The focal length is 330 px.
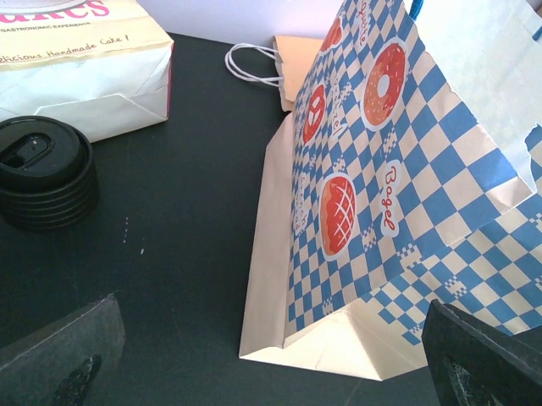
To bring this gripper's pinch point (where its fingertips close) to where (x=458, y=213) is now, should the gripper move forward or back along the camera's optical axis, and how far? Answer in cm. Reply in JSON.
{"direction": "forward", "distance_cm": 3.0}

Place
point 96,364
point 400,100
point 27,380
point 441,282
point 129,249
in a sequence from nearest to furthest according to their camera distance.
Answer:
point 27,380 < point 96,364 < point 400,100 < point 441,282 < point 129,249

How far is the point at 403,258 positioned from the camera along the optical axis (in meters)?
0.148

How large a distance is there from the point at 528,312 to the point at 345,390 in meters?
0.201

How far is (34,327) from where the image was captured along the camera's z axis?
0.271m

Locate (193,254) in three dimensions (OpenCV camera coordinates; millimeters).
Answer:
(-82, 52, 349)

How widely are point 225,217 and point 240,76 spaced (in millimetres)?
272

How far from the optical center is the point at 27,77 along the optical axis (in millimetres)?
285

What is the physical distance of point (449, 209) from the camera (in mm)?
129

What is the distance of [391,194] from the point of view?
0.160 m

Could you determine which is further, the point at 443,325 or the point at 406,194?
the point at 406,194

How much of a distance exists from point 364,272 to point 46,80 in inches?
12.45

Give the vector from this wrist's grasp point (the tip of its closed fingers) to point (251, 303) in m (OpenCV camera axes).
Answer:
(-0.020, 0.061, 0.222)

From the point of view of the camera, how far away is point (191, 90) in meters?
0.489

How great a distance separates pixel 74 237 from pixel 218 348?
176 millimetres

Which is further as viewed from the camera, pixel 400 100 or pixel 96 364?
pixel 400 100

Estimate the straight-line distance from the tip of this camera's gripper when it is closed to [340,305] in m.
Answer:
0.100

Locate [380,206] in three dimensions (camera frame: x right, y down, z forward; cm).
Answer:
(5.5, 0.1, 16.8)

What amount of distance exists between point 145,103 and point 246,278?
233mm

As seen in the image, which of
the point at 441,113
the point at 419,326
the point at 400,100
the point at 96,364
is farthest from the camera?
the point at 419,326

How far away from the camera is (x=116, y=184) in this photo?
0.366 metres

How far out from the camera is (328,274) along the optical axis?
203mm

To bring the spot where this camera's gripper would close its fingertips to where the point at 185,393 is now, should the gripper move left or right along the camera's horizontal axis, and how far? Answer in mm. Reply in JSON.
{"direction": "left", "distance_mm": 74}

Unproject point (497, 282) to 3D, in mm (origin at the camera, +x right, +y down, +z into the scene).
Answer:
(127, 44, 186)

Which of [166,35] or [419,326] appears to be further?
[166,35]

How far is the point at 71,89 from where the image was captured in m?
0.315

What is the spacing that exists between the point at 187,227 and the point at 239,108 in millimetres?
220
